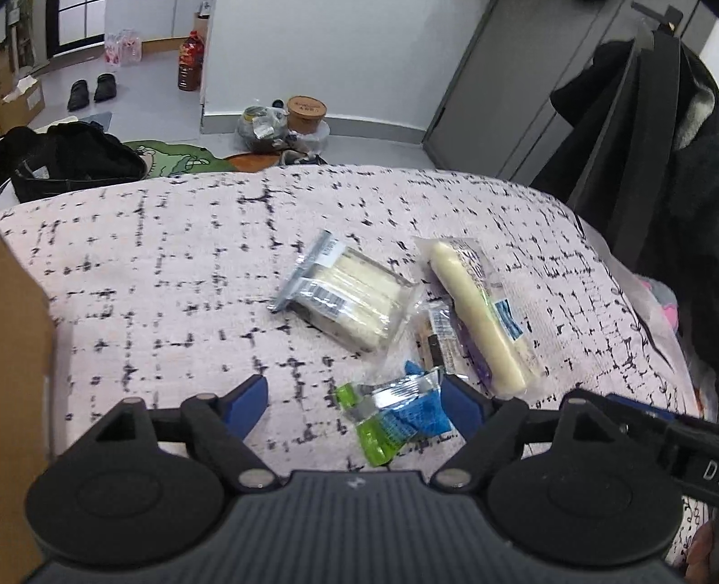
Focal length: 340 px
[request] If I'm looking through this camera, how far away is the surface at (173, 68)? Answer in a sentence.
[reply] From the viewpoint of this photo, the surface at (173, 68) is 51.5 inches away.
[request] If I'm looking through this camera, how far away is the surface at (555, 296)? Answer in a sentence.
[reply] From the viewpoint of this photo, the surface at (555, 296) is 10.3 inches away.
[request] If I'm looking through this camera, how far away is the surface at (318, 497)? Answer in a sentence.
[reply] From the viewpoint of this photo, the surface at (318, 497) is 2.1 inches away.
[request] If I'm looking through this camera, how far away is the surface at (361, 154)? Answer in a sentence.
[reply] From the viewpoint of this photo, the surface at (361, 154) is 47.8 inches away.
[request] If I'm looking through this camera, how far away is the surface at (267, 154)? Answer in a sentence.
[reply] From the viewpoint of this photo, the surface at (267, 154) is 40.1 inches away.
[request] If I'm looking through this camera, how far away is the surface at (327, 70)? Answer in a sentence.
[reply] From the viewpoint of this photo, the surface at (327, 70) is 40.3 inches away.
